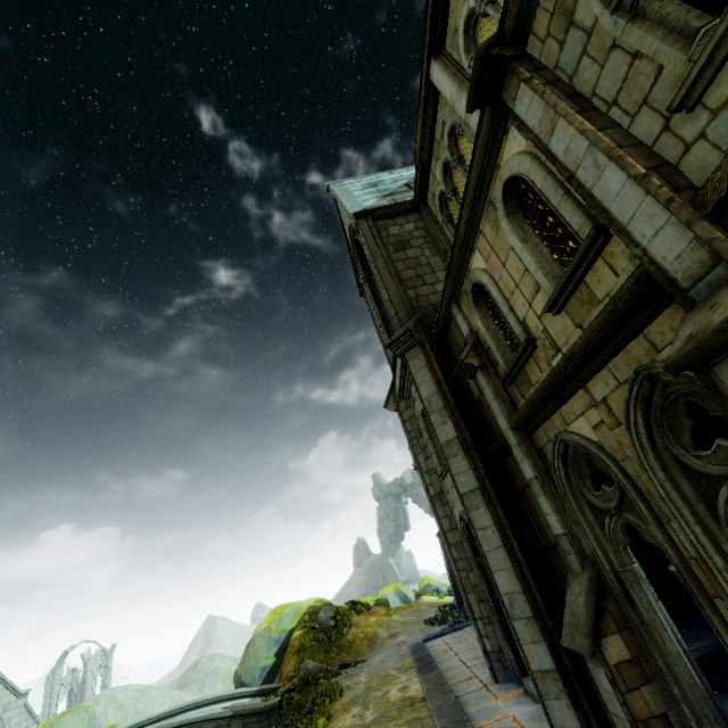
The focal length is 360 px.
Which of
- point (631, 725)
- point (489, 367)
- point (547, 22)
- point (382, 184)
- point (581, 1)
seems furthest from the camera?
point (382, 184)

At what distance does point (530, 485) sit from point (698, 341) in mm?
5022

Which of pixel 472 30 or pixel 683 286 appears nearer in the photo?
pixel 683 286

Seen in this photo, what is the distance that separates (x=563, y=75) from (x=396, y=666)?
1929cm

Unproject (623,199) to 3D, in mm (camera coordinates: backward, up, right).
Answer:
(-3496, 1579, 2496)

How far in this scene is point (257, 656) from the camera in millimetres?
21375

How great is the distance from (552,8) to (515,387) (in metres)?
5.47

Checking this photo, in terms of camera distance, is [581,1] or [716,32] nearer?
[716,32]

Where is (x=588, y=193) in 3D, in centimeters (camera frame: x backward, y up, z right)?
(-386, 180, 238)

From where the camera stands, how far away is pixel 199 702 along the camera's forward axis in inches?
698

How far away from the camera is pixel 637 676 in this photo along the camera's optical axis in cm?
522

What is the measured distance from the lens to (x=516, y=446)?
712 cm

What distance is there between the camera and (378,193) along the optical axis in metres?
15.2

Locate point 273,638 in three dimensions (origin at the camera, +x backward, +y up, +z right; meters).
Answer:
(-21.98, -16.59, -5.46)

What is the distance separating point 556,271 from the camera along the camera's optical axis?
5238mm

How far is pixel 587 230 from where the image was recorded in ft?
14.3

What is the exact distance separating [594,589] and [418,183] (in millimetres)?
11959

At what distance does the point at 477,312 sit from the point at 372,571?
75505 millimetres

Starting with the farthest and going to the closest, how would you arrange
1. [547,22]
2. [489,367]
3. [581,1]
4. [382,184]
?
[382,184] > [489,367] > [547,22] > [581,1]

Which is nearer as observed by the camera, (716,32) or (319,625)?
(716,32)

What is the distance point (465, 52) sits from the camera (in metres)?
8.23

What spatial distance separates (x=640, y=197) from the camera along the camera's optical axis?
3.32m

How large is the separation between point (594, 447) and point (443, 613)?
71.7 ft
